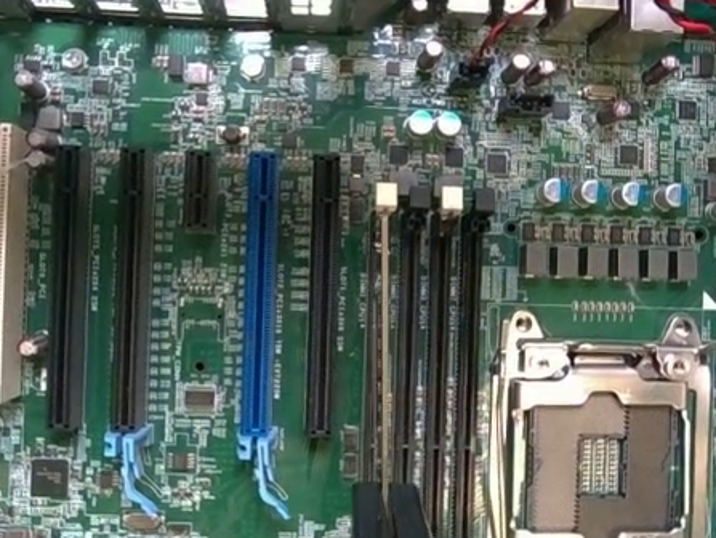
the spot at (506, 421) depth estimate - 214 millimetres
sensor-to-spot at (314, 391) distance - 206 millimetres
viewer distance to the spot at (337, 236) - 210 millimetres
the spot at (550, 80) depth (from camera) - 220 millimetres
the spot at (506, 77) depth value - 214 millimetres
